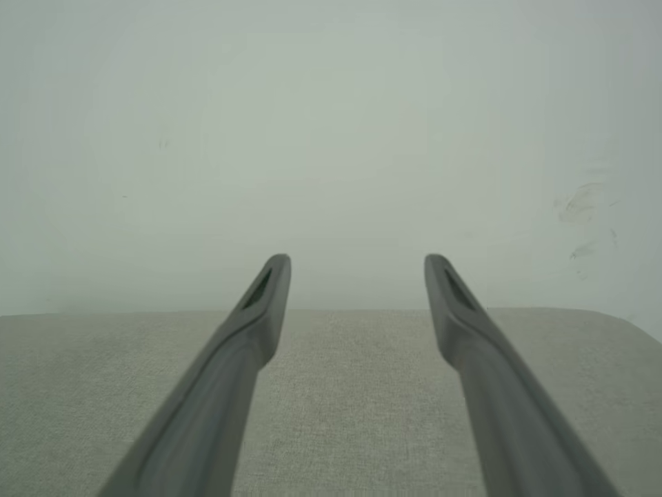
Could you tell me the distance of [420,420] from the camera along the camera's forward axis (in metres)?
0.29

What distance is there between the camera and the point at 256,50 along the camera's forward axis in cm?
55.6

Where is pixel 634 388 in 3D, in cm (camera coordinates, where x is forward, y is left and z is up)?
(30.6, -30.1, -13.9)

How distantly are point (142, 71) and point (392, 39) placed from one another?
1.413 feet

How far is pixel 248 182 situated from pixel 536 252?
0.55 metres

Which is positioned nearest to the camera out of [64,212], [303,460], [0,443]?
[303,460]

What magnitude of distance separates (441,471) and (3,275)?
99.6 cm

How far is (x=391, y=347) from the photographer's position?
0.40 m

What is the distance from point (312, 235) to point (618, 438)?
50.8cm

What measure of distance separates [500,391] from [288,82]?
23.43 inches

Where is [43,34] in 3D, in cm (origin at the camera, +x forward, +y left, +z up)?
(59.4, 50.9, 37.8)

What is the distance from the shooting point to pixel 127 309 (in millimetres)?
761

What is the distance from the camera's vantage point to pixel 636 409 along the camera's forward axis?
281mm

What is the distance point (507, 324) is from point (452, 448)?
0.22 meters

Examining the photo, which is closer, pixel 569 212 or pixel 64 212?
pixel 569 212

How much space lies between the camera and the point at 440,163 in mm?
570

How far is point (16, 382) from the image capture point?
39.3cm

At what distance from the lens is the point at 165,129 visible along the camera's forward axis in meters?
0.62

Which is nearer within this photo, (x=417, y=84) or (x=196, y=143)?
(x=417, y=84)

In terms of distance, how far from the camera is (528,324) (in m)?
0.42

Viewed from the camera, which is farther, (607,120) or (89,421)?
(607,120)

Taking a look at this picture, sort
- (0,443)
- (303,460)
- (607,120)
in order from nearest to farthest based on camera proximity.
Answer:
(303,460) < (0,443) < (607,120)

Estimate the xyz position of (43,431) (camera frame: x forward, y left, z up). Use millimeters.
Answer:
(320, 270, -171)
